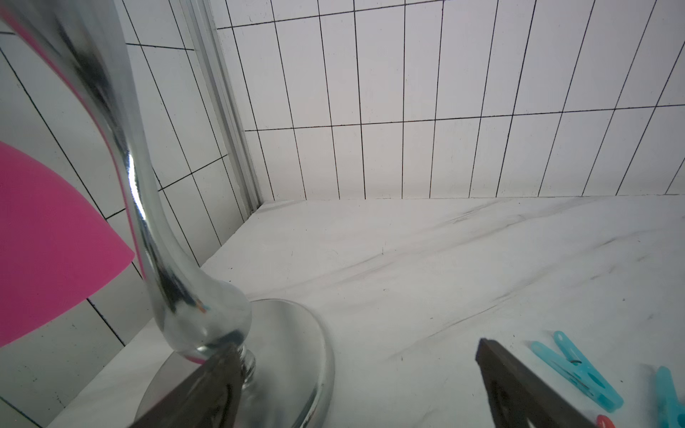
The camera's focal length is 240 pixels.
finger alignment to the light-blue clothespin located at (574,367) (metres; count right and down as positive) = (+0.174, +0.099)
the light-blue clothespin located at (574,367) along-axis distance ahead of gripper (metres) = 0.055
